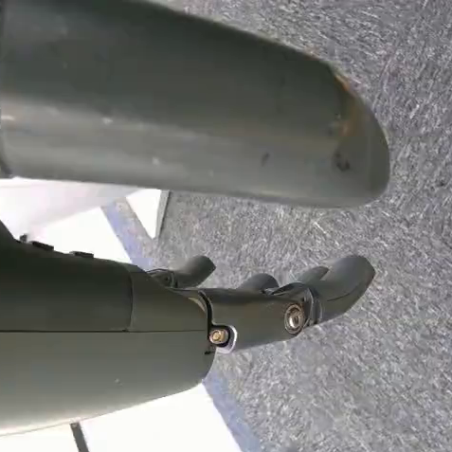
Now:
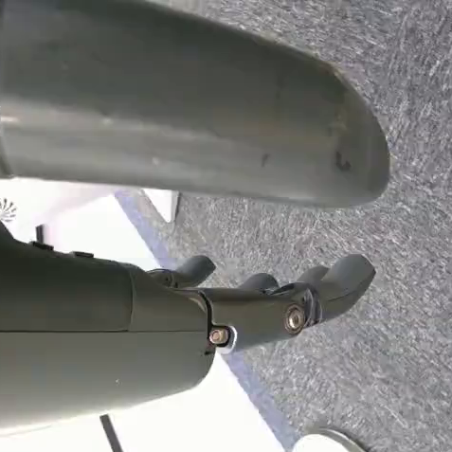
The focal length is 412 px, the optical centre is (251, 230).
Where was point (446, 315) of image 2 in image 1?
[417, 350]
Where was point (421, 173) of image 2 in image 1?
[398, 211]
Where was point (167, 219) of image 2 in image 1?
[151, 234]
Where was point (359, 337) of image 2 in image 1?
[333, 366]
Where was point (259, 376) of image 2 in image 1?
[234, 399]
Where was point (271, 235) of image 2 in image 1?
[252, 259]
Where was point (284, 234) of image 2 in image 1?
[265, 259]
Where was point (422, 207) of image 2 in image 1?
[398, 244]
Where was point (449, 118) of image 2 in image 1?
[427, 160]
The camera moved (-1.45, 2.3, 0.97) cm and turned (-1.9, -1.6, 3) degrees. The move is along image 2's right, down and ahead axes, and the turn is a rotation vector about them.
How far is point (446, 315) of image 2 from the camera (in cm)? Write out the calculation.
In image 1: (417, 350)
Lens distortion: small
Corrected for the turn = (417, 350) rotated by (1.9, 1.6, -3) degrees = (435, 328)
Shift in y = 328 - 315 = 13 px
Pixels from centre = 328 - 230 = 98 px
Depth = (focal length · move down - pixels from centre · move ahead) / shift = (412 · 2.3 - 98 · 0.97) / 13 = (947.6 - 95.06) / 13 = 852.54 / 13 = 65.6 cm
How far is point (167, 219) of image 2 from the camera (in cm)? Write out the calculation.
In image 1: (151, 234)
Lens distortion: small
Corrected for the turn = (151, 234) rotated by (1.9, 1.6, -3) degrees = (163, 225)
Shift in y = 225 - 219 = 6 px, too small to triangulate
Estimated depth ≈ 138.6 cm
